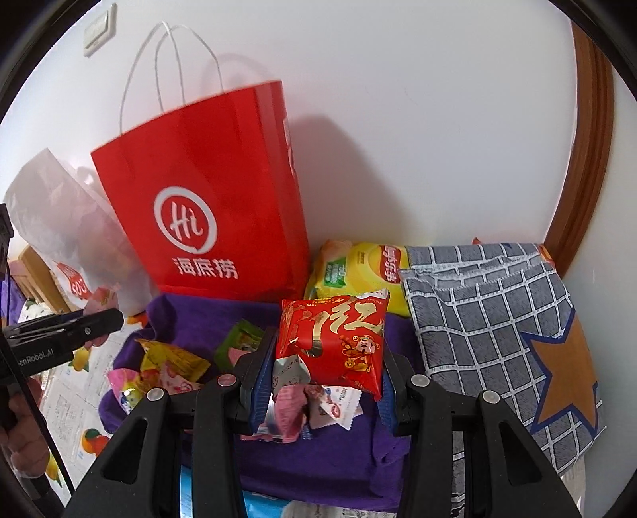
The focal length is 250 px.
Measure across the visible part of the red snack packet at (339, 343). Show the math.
True size ~ 4.1 cm
Opposite edges: (277, 341), (382, 345)
Size in pixels = sqrt((382 - 277)**2 + (345 - 341)**2) = 105 px
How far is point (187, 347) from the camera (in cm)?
28.2
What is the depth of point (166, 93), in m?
0.219
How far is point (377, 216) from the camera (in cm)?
34.3
